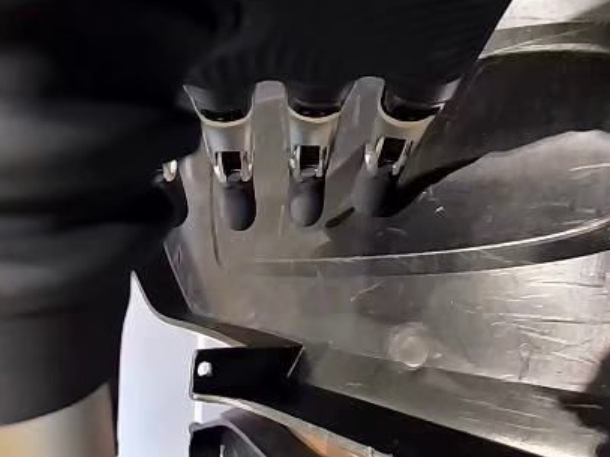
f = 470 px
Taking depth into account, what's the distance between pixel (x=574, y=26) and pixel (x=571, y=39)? approx. 3 mm
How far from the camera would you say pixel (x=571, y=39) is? approx. 117 mm
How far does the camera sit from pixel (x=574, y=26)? approx. 117 mm
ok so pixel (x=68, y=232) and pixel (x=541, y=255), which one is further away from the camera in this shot pixel (x=541, y=255)
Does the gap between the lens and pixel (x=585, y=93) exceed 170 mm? no
